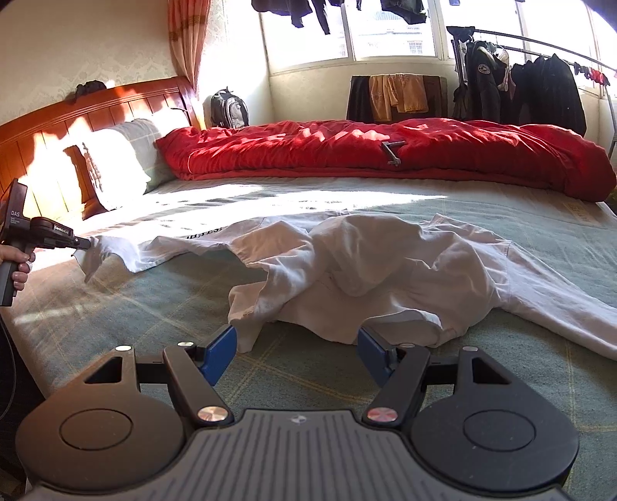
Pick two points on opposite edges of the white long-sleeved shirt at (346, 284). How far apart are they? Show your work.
Physical size ~ 14.0 cm
Endpoints: (346, 343), (348, 214)
Apparent size = sqrt((348 - 346)**2 + (343 - 214)**2) = 129 px
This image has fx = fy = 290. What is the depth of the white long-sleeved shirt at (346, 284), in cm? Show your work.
Depth = focal length * physical size / apparent size = 290 * 14.0 / 129 = 31.5 cm
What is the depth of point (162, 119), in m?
1.191
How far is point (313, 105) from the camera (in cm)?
231.0
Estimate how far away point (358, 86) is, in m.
1.601
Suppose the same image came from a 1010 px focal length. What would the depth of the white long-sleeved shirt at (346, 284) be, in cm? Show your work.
Depth = focal length * physical size / apparent size = 1010 * 14.0 / 129 = 109.6 cm
